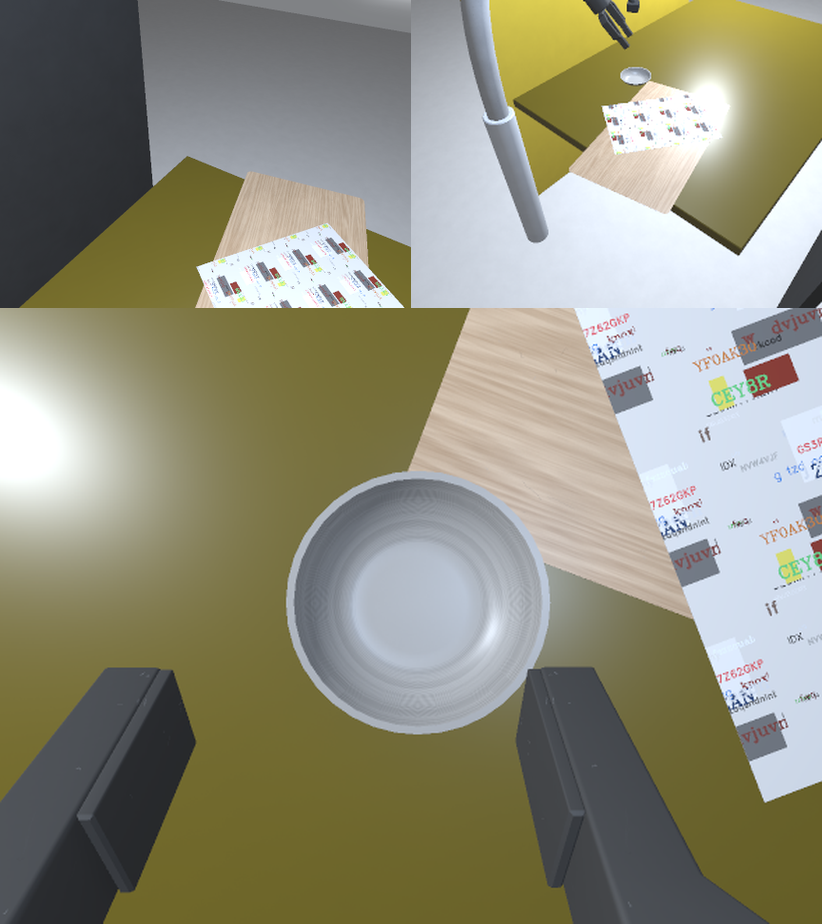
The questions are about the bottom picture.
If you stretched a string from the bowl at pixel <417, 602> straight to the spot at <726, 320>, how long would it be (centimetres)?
18.0 cm

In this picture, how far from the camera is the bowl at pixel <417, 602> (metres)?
0.226 m

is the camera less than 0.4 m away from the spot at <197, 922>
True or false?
true

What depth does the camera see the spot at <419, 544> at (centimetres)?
22.7 cm

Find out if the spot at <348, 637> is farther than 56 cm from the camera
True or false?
false

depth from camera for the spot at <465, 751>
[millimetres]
228 mm

